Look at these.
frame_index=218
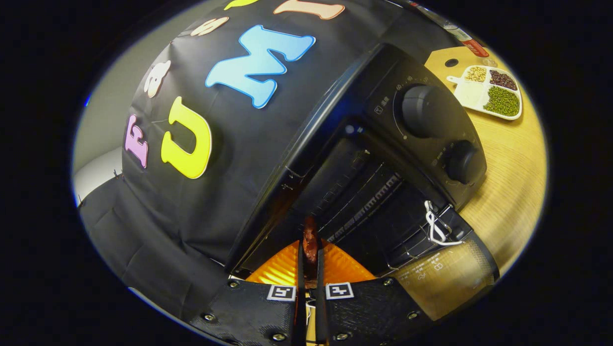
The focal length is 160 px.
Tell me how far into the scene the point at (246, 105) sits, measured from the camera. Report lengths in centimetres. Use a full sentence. The point at (246, 105) is at a depth of 40.2 cm.
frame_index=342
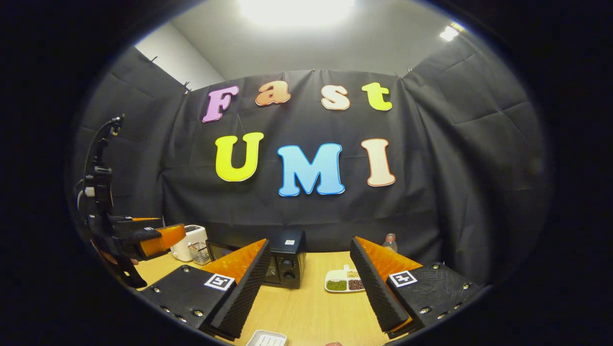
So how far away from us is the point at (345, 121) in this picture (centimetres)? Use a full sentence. The distance from the camera to the point at (345, 121) is 79.6 cm.
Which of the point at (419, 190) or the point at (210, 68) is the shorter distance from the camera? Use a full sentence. Comparing how far the point at (419, 190) and the point at (210, 68) are from the camera, the nearer is the point at (419, 190).
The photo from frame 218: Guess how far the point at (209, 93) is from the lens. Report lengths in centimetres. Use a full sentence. Measured from the camera, the point at (209, 93) is 37.9 cm away.
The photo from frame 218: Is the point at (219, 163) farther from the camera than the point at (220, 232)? nope
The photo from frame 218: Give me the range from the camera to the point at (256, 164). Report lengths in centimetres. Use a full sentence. The point at (256, 164) sits 47.9 cm from the camera.
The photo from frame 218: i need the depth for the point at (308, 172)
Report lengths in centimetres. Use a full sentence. The camera sees the point at (308, 172) at a depth of 9.1 cm.
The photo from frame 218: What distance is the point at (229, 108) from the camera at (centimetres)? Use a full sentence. The distance between the camera and the point at (229, 108) comes out to 40.2 cm.
